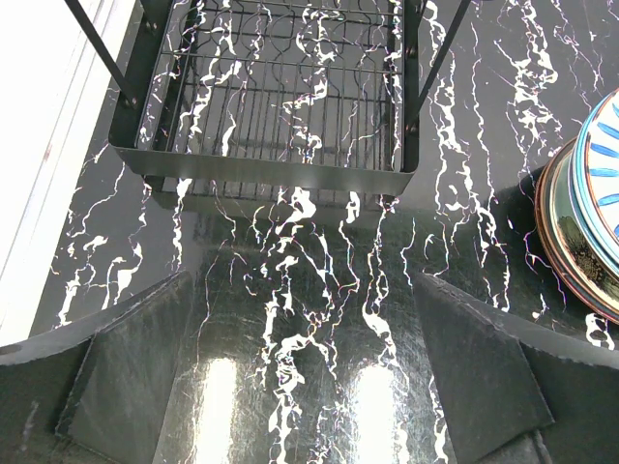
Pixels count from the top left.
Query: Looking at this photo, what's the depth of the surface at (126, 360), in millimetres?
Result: 95
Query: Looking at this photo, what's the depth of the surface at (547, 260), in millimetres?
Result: 385
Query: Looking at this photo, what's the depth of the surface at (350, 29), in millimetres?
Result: 478
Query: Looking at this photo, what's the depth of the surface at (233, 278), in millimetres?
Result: 365
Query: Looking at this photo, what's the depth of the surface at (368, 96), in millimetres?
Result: 444
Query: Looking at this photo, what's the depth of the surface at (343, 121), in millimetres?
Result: 430
